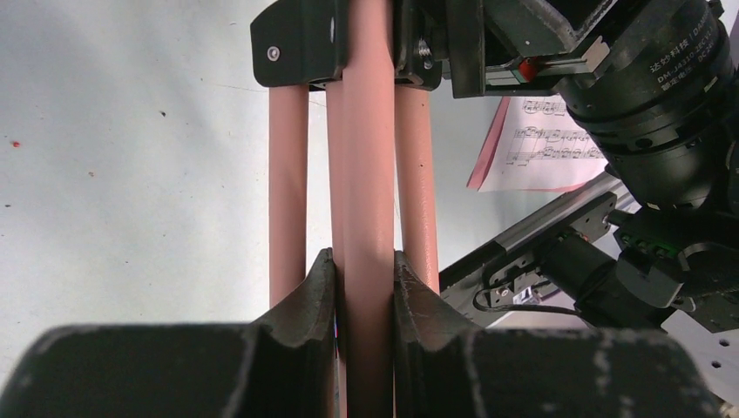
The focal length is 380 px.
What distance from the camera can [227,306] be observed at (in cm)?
28.2

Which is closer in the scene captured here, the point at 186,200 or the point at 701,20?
the point at 701,20

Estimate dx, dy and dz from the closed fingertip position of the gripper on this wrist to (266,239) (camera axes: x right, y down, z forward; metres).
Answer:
(-0.074, 0.002, 0.118)

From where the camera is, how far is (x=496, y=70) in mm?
132

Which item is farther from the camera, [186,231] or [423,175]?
[186,231]

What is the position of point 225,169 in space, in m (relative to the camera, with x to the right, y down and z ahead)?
(-0.089, -0.024, 0.227)

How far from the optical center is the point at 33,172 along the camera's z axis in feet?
0.603

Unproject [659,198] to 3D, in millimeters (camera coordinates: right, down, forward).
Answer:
(142, -5, 184)

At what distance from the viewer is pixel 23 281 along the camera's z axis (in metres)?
0.207

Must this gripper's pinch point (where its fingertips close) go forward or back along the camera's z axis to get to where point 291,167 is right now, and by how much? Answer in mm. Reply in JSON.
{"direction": "back", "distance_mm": 27}

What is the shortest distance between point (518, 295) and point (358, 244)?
1.368ft

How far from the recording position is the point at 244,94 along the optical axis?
21.1cm

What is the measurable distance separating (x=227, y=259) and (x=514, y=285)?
12.79 inches

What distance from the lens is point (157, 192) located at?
0.216 m

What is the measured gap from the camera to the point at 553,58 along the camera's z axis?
12.4 cm

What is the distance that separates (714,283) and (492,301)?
267 millimetres

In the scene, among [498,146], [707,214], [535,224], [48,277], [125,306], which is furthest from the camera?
[535,224]

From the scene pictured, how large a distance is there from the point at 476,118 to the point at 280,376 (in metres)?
0.284

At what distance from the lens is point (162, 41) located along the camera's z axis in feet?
0.594

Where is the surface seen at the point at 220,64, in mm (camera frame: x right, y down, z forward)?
(-80, -77, 198)

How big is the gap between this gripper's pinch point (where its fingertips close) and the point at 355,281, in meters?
0.050

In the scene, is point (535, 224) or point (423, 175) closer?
point (423, 175)

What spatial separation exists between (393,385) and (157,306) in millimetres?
215

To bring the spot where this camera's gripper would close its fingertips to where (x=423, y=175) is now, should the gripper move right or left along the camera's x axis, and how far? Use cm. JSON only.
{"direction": "right", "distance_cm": 1.9}

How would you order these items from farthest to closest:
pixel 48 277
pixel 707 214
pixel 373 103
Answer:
pixel 48 277
pixel 707 214
pixel 373 103

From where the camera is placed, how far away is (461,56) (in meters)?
0.106

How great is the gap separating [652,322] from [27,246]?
463 millimetres
